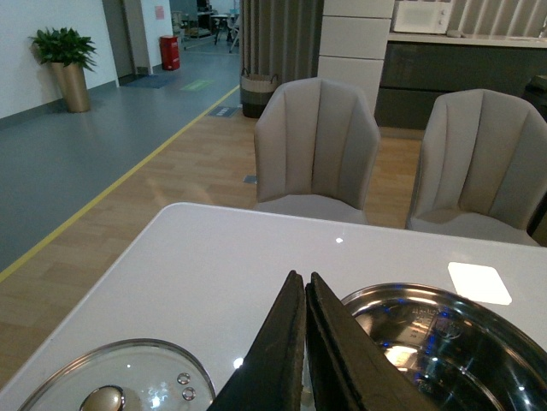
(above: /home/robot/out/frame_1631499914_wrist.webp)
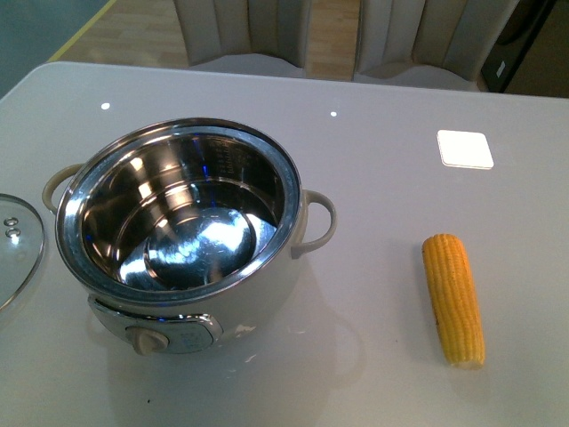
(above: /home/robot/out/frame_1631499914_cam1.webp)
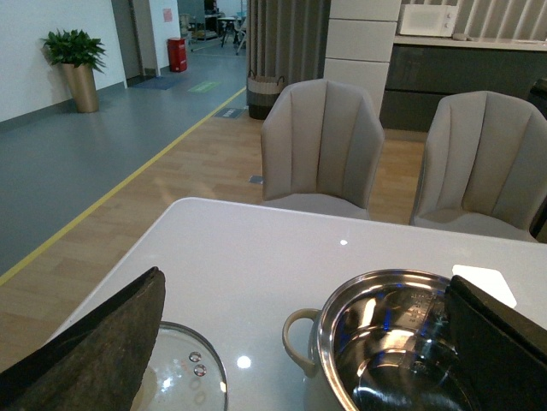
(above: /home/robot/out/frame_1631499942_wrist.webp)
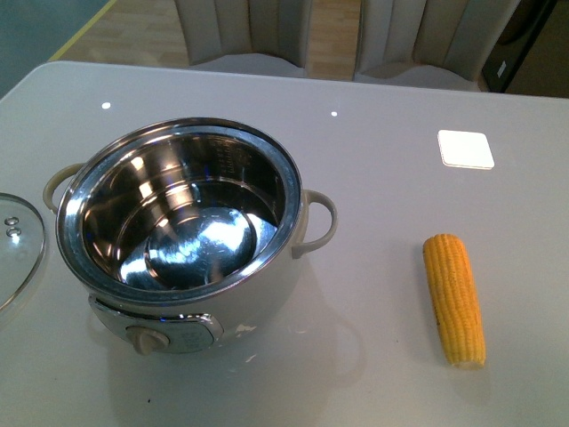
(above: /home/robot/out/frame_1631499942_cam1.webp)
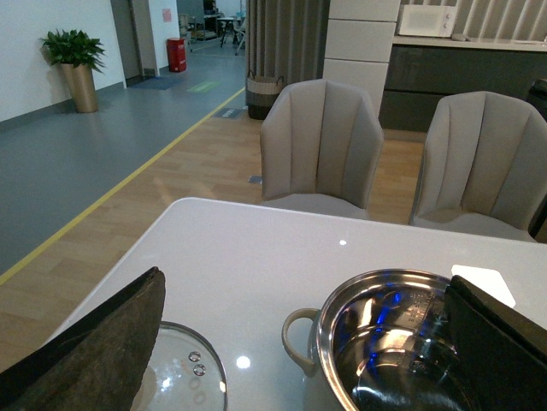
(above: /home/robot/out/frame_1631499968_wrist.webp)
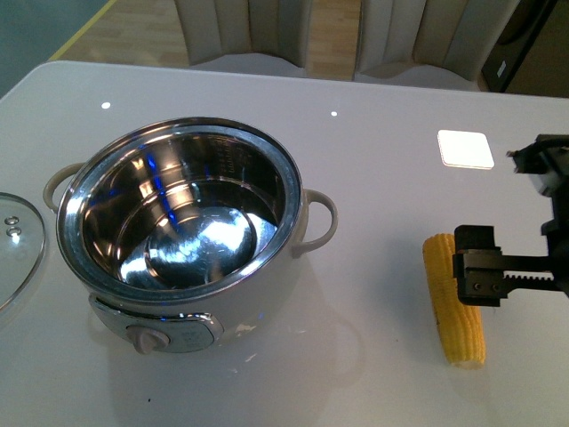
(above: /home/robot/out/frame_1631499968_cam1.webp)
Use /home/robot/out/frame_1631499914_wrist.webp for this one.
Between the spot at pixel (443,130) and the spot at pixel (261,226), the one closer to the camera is the spot at pixel (261,226).
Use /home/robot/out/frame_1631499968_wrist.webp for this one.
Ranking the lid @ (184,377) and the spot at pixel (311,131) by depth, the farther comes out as the spot at pixel (311,131).
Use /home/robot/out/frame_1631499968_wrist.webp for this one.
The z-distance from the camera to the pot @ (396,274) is 0.429 m.
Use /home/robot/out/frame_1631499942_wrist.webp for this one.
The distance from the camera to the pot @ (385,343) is 0.432 m.
